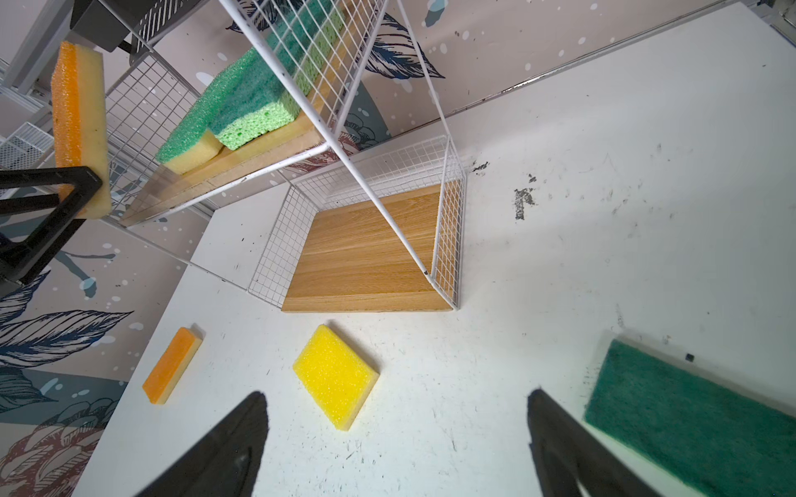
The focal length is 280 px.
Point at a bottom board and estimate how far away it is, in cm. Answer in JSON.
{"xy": [357, 271], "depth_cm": 41.9}
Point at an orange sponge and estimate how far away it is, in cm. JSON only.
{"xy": [164, 377], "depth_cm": 51.7}
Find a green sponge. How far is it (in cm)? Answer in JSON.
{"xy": [722, 440], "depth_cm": 18.4}
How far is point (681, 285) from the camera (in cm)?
24.7
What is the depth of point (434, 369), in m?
0.313
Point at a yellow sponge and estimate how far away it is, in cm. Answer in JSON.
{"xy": [336, 375], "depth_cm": 34.6}
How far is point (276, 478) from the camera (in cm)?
34.0
